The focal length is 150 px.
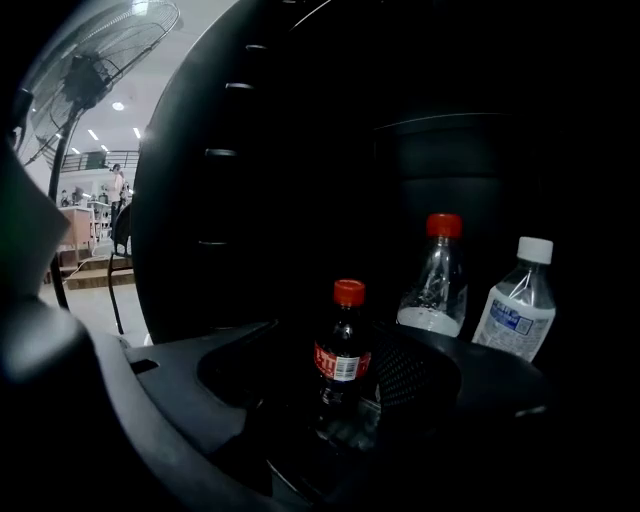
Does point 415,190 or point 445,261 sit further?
point 415,190

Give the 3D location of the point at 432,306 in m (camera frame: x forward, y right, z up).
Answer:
(0.117, 0.101, -0.051)

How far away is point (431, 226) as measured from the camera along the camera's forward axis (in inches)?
4.86

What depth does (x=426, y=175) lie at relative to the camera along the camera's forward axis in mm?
213

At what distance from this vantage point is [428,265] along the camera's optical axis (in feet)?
0.413

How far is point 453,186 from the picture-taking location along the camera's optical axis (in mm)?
185

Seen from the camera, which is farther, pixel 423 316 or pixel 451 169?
pixel 451 169

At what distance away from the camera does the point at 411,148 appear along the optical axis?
0.723ft

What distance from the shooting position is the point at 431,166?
20.4cm

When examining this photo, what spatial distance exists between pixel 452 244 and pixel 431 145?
0.681 feet

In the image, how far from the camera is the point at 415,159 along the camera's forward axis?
22.0 centimetres

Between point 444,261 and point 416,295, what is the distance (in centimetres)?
4.2

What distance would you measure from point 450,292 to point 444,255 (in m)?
0.035

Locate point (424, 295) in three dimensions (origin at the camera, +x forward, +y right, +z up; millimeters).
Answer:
(123, 95, -41)

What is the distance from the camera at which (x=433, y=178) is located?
20.6 centimetres
